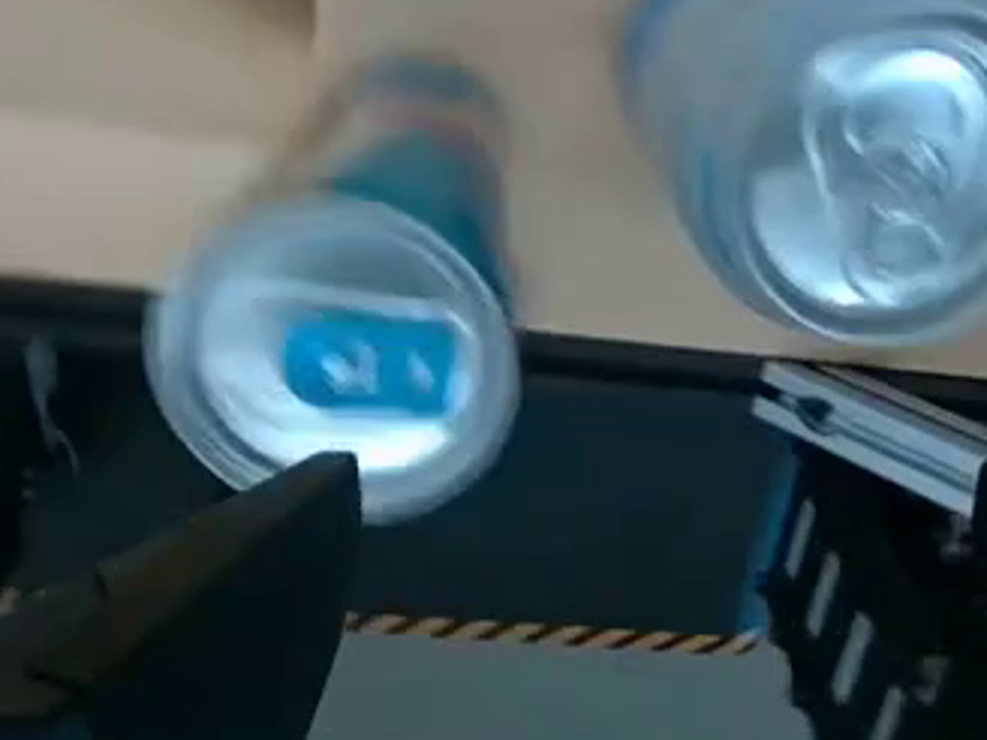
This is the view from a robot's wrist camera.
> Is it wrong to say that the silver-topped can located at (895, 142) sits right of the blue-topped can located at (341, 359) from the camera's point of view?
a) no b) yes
a) no
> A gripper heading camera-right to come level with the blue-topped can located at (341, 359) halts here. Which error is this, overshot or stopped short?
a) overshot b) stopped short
a) overshot
